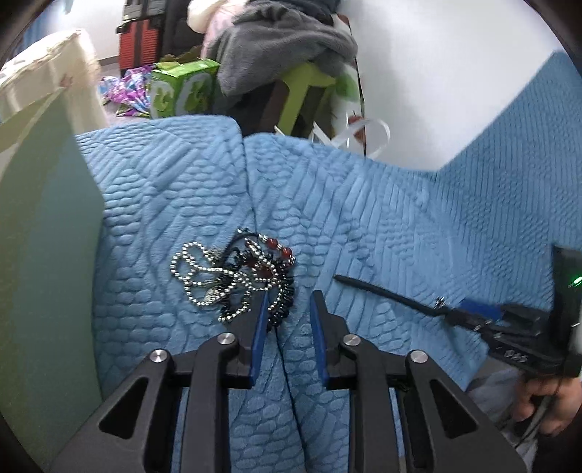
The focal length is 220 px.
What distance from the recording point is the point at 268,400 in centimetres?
11.4

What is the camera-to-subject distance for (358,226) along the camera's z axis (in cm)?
21.3

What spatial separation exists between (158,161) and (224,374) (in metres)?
0.188

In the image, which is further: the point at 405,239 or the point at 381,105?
the point at 381,105

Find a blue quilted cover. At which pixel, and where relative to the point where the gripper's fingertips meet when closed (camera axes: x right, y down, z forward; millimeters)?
[381, 225], offset (102, -50, 99)

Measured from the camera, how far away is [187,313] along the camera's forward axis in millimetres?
126

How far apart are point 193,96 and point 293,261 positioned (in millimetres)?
587

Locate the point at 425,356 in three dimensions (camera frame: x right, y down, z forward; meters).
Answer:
(0.049, 0.042, 0.061)

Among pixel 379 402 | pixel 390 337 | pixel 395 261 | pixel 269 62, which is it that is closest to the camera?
pixel 379 402

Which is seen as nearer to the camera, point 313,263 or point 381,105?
point 313,263

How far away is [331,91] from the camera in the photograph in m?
0.574

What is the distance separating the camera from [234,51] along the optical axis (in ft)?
1.280

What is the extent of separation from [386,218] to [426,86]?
0.452 metres

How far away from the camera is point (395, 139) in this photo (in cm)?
51.7

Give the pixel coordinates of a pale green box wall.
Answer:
(43,255)

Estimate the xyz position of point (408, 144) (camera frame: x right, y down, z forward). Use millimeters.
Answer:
(314, -247, 484)

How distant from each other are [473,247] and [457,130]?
0.893 ft

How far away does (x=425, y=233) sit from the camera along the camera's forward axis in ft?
0.861

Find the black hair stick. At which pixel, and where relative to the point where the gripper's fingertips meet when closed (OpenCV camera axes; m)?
(385,294), offset (0.085, 0.013, 0.048)

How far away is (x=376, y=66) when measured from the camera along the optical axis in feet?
1.630
